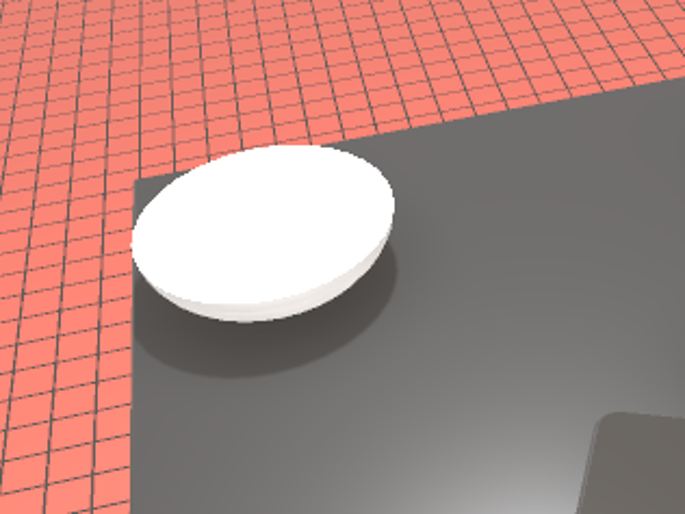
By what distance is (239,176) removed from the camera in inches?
27.15

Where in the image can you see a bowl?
(265, 233)

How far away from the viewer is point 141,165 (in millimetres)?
2124

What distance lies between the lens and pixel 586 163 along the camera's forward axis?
0.69 meters

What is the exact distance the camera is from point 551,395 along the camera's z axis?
0.56m

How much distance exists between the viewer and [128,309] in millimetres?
1835
